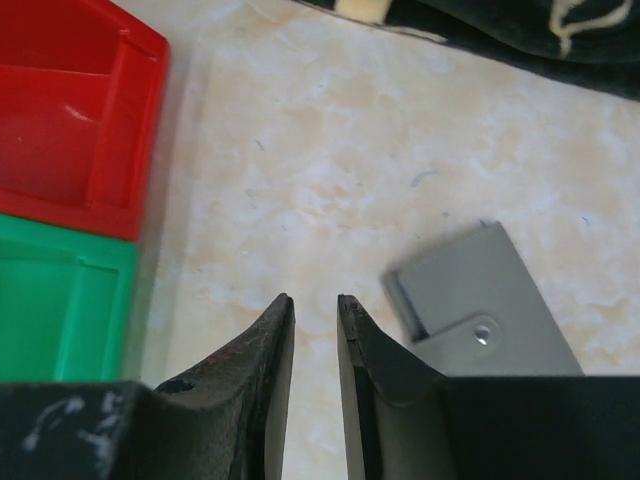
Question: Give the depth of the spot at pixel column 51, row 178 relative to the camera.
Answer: About 25.9 centimeters.

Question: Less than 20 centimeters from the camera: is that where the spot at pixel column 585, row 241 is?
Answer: Nope

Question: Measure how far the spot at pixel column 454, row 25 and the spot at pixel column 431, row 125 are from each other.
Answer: I'd say 6.8 centimeters.

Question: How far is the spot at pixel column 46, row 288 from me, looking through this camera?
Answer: That's 24.9 centimeters.

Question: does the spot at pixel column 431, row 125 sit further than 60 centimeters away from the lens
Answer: Nope

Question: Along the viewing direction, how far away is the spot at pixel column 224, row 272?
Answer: 25.6 centimeters or so.

